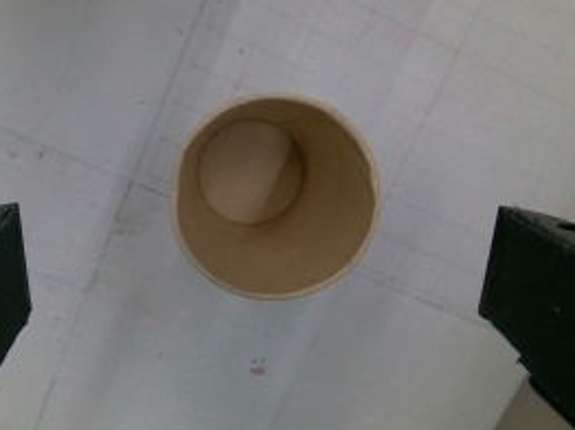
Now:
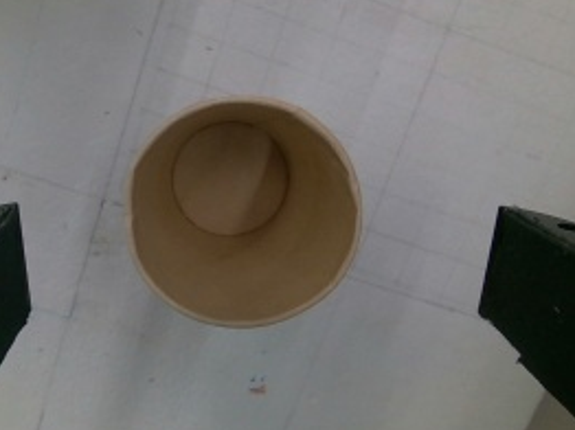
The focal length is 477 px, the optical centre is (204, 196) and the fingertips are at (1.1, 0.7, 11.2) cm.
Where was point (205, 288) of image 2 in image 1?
[230, 265]
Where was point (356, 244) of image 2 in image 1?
[371, 234]
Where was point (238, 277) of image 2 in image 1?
[257, 259]
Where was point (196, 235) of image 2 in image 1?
[216, 221]
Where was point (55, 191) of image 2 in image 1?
[87, 171]
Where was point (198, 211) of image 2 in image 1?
[219, 200]
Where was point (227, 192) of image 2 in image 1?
[246, 184]
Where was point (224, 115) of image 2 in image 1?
[258, 111]
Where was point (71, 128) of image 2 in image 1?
[107, 113]
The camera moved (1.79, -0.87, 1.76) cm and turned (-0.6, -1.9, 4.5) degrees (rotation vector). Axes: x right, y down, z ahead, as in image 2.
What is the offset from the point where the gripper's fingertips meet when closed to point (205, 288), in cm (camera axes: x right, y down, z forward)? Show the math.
In image 1: (230, 265)
Lens distortion: small
Without the rotation = (230, 265) rotated by (0.6, 1.9, -4.5) degrees = (251, 257)
Shift in x = 251 − 205 = 46 px
Pixels from centre = 251 − 204 = 47 px
Depth = (focal length × move right − pixels from centre × move ahead) ÷ shift = (477 × 1.79 − 47 × 1.76) ÷ 46 = (853.83 − 82.72) ÷ 46 = 771.11 ÷ 46 = 16.8 cm
Right of the camera = (x − centre x) × depth ÷ focal length = (205 − 204) × 16.8 ÷ 477 = 0.0 cm
Down from the camera = (y − centre y) × depth ÷ focal length = (288 − 196) × 16.8 ÷ 477 = 3.2 cm
Offset = (right, down, depth) − fingertips = (0.0, 3.2, 16.8) − (1.1, 0.7, 11.2) = (-1.1, 2.5, 5.6) cm
Between the fingers? no
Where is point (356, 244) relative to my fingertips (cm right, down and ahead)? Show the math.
In image 1: (371, 234)
Lens distortion: small
Without the rotation = (371, 234) rotated by (0.6, 1.9, -4.5) degrees = (391, 215)
Shift in x = 391 − 356 = 35 px
Pixels from centre = 391 − 204 = 187 px
Depth = (focal length × move right − pixels from centre × move ahead) ÷ shift = (477 × 1.79 − 187 × 1.76) ÷ 35 = (853.83 − 329.12) ÷ 35 = 524.71 ÷ 35 = 15.0 cm
Right of the camera = (x − centre x) × depth ÷ focal length = (356 − 204) × 15.0 ÷ 477 = 4.8 cm
Down from the camera = (y − centre y) × depth ÷ focal length = (244 − 196) × 15.0 ÷ 477 = 1.5 cm
Offset = (right, down, depth) − fingertips = (4.8, 1.5, 15.0) − (1.1, 0.7, 11.2) = (3.7, 0.8, 3.8) cm
Between the fingers? no
